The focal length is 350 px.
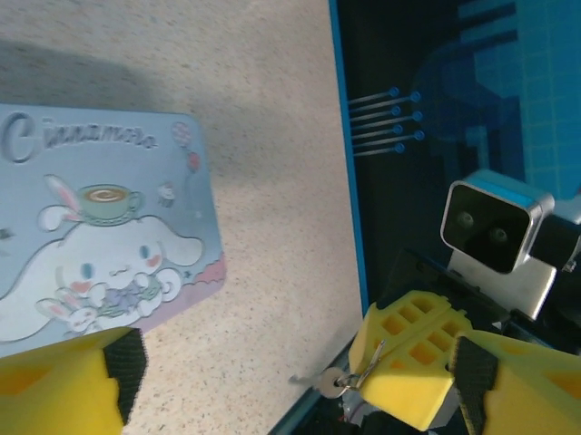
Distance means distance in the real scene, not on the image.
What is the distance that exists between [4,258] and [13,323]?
0.092 feet

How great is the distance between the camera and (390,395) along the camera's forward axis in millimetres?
152

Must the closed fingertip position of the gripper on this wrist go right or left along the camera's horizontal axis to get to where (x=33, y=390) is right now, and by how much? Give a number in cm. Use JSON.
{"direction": "left", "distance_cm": 4.6}

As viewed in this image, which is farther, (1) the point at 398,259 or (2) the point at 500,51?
(2) the point at 500,51

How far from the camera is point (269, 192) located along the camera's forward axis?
45.6 centimetres

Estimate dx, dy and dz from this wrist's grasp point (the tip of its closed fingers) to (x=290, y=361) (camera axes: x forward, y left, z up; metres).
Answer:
(0.378, 0.002, -0.159)

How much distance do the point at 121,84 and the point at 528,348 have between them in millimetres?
313

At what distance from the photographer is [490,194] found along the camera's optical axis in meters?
0.17

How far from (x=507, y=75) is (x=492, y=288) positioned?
1.790 feet

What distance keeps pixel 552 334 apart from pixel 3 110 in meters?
0.28

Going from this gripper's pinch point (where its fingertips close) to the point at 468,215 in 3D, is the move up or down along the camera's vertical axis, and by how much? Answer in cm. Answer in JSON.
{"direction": "up", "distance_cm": 3.5}

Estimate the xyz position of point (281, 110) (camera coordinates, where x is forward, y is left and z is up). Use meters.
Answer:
(0.496, 0.012, 0.150)

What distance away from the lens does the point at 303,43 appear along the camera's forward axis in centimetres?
56.8

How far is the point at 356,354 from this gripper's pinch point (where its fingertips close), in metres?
0.09

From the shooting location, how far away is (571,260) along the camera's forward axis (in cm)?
16.7

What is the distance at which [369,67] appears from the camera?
28.04 inches

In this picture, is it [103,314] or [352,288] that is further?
[352,288]

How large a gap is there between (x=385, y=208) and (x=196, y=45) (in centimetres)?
50.0

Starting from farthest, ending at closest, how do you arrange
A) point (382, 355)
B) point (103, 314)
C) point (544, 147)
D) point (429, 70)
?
1. point (429, 70)
2. point (544, 147)
3. point (103, 314)
4. point (382, 355)

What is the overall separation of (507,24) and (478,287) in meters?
0.58

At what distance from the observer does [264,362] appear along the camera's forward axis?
424mm

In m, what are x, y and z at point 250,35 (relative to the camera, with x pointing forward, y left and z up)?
(0.443, 0.051, 0.229)

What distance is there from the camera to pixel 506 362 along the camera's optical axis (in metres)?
0.07

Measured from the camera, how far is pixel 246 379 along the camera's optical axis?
15.44 inches

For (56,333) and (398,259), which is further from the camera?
(398,259)

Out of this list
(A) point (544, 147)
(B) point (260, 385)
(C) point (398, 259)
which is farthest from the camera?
(A) point (544, 147)

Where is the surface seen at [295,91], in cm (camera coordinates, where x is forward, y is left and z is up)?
(53.3, -0.8, 19.1)
